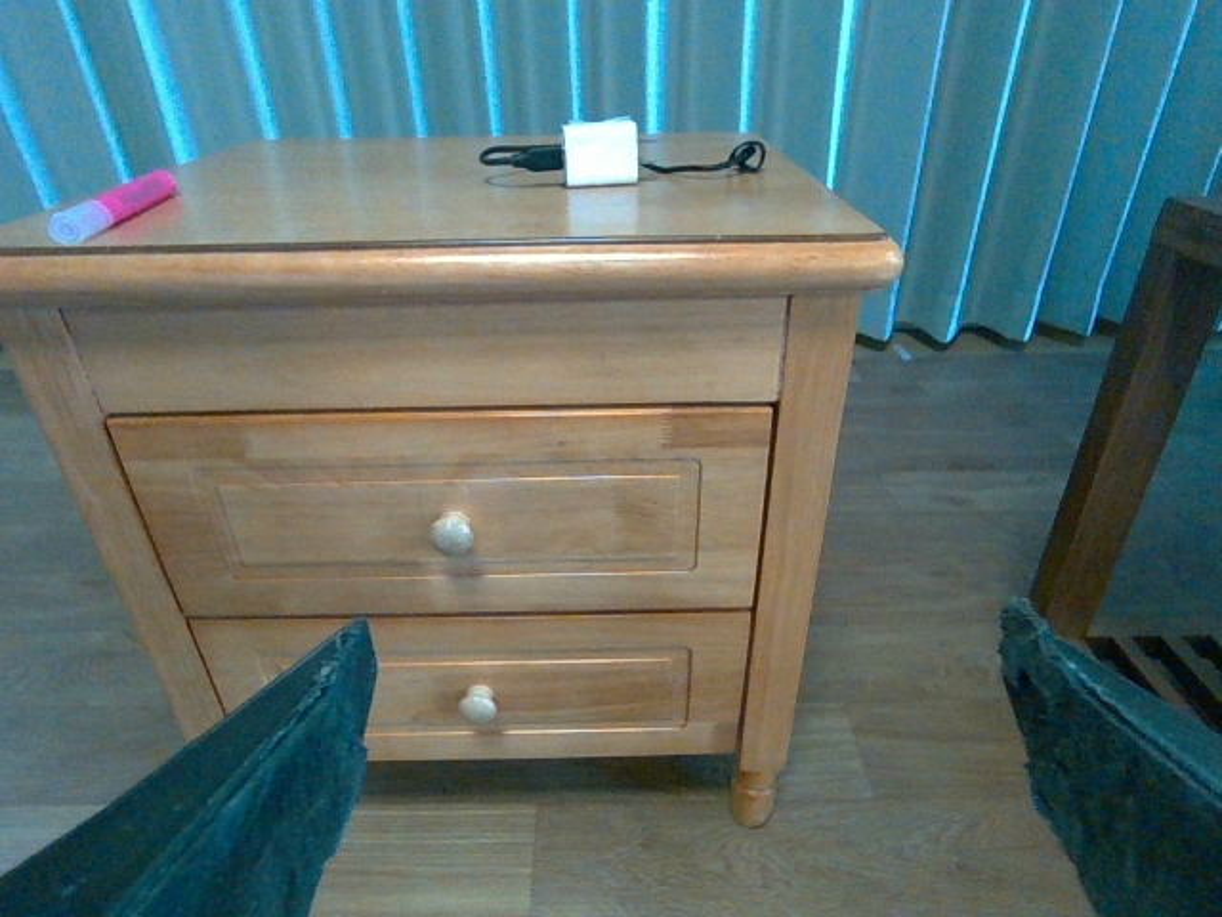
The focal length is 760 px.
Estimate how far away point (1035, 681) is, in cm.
9.0
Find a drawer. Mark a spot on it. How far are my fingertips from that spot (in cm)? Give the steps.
Where the fingertips would meet: pixel (672, 638), depth ≈ 10.0 cm
Drawer: pixel (592, 511), depth ≈ 45.4 cm
Forward = object depth - fingertip depth = 45.4 - 10.0 = 35.4 cm
Right of the fingertips ≈ -2.0 cm
Down from the fingertips ≈ 0.3 cm
Distance = sqrt(forward^2 + right^2 + down^2) = sqrt(35.4^2 + (-2.0)^2 + 0.3^2) = 35.5 cm
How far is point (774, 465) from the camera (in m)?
0.44
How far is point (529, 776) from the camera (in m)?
0.68
